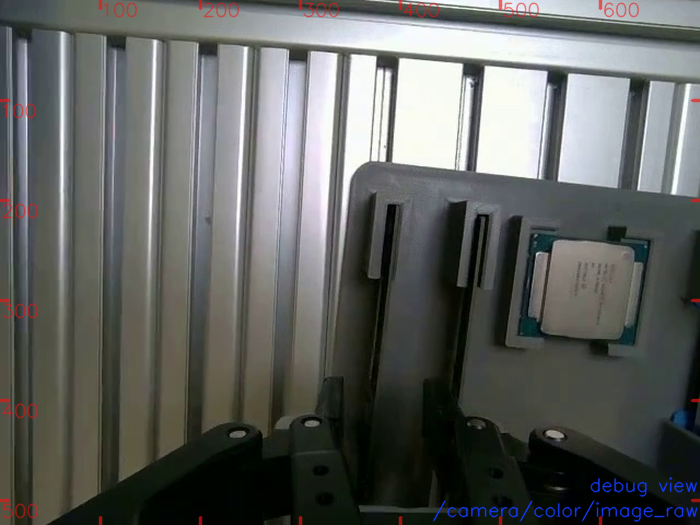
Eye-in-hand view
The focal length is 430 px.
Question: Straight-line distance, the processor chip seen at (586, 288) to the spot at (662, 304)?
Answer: Looks like 2 inches.

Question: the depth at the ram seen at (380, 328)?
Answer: 8 inches, roughly.

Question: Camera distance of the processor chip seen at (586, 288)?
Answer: Estimated at 7 inches.

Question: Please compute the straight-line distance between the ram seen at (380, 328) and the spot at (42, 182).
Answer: It comes to 7 inches.

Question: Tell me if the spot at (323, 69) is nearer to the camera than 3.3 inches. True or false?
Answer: false

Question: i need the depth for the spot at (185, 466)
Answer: I'd say 3 inches.

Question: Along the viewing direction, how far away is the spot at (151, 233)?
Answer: Depth: 8 inches.

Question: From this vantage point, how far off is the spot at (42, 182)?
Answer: The depth is 8 inches.

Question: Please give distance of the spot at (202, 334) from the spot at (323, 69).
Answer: ~5 inches

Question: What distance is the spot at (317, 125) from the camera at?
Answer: About 8 inches.

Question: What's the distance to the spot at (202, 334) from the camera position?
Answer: Close to 8 inches.

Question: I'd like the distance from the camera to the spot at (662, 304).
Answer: Approximately 8 inches.

